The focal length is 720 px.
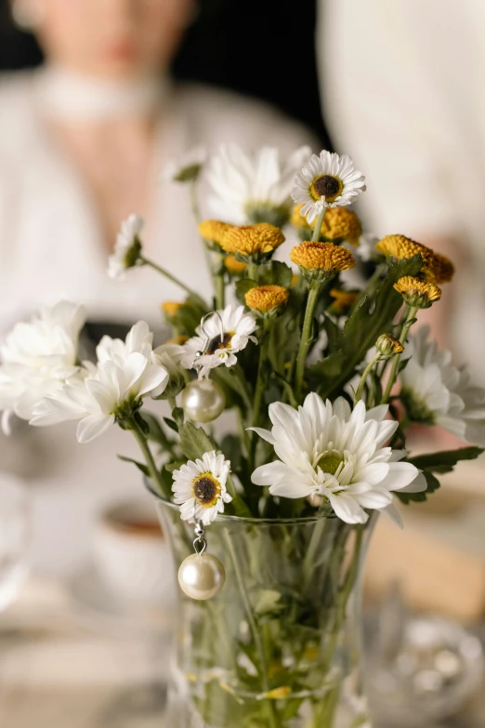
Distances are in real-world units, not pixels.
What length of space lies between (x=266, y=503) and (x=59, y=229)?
1160 mm

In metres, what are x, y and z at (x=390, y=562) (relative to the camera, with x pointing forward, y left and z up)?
(0.64, -0.13, -0.18)

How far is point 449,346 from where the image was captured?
3.87 feet

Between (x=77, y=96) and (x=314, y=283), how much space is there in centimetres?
127

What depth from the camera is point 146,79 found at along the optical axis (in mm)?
1421

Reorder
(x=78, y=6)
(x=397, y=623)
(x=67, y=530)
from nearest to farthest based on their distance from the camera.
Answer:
(x=397, y=623) < (x=67, y=530) < (x=78, y=6)

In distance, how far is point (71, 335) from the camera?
1.12 feet

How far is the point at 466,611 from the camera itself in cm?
61

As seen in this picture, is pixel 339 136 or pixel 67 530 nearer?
pixel 67 530

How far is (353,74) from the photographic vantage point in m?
1.21

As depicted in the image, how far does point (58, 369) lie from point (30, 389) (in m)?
0.02

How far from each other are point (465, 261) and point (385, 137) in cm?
25

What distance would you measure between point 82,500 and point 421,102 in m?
0.80

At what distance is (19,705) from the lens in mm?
511

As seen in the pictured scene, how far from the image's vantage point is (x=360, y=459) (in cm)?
29

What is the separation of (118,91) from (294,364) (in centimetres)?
122

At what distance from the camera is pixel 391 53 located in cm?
115

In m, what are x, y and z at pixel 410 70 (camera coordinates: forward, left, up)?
(1.13, -0.26, 0.46)

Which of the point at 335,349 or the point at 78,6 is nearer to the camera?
the point at 335,349

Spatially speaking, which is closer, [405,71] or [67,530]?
[67,530]

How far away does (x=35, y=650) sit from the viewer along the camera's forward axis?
57 cm

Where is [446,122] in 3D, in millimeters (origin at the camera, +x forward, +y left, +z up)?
(1122, -318, 377)

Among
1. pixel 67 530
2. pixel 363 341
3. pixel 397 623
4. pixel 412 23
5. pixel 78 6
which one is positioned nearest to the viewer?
pixel 363 341
